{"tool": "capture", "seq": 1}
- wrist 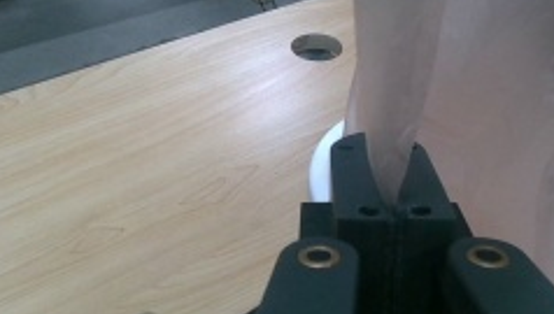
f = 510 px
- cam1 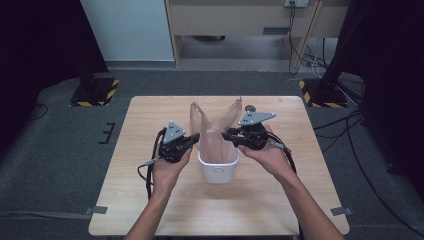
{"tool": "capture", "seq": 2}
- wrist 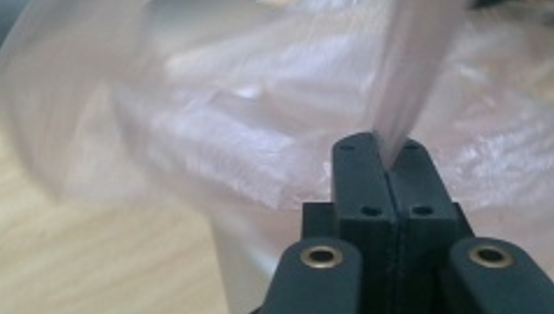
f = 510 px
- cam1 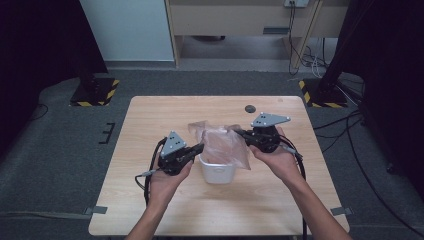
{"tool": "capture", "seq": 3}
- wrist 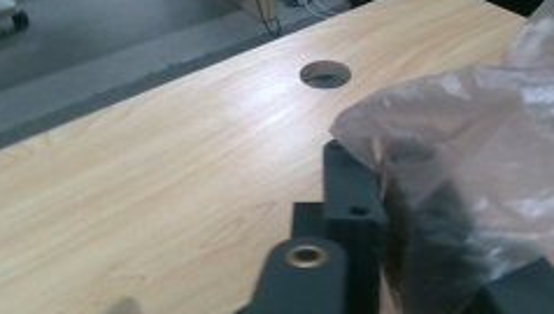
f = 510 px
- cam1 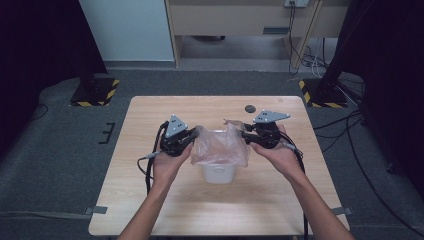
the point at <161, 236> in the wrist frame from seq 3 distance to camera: 34.8 cm
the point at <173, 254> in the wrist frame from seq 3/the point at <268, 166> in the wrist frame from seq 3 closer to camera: The point at <173, 254> in the wrist frame from seq 3
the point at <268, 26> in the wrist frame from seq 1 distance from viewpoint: 50.9 cm
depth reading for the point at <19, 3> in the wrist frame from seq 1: 179.4 cm
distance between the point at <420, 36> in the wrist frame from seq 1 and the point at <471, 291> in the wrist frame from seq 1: 4.3 cm
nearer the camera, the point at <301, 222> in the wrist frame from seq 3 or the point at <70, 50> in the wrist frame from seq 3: The point at <301, 222> in the wrist frame from seq 3
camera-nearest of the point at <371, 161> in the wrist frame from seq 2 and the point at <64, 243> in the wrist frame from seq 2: The point at <371, 161> in the wrist frame from seq 2
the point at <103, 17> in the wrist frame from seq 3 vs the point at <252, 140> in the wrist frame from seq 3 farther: The point at <103, 17> in the wrist frame from seq 3
